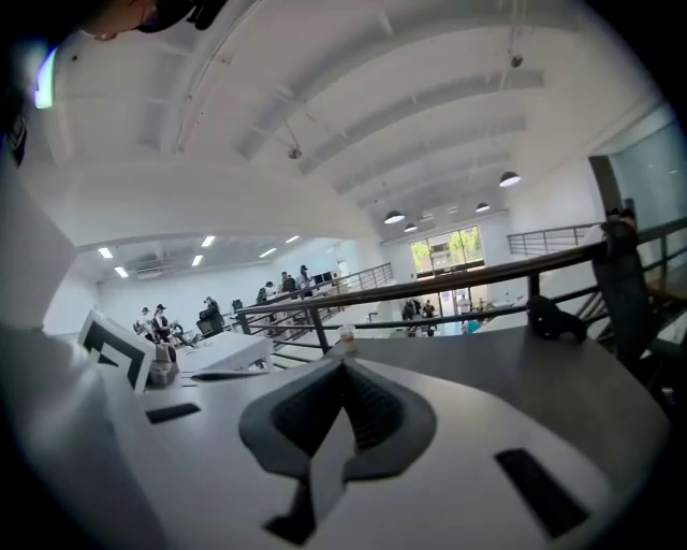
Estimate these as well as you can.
Query: How far does the camera sit from the cup near (347, 338), in metres?
Result: Roughly 0.82 m from the viewpoint.
Query: How far back from the lens is the spot at (377, 183), in metres?
Result: I'd estimate 4.70 m.
Query: Estimate depth: the spot at (449, 143). Answer in metres.
Result: Somewhere near 2.96 m.
Query: So how far away from us is the spot at (473, 184) in this picture, in metres?
Result: 4.42 m from the camera.
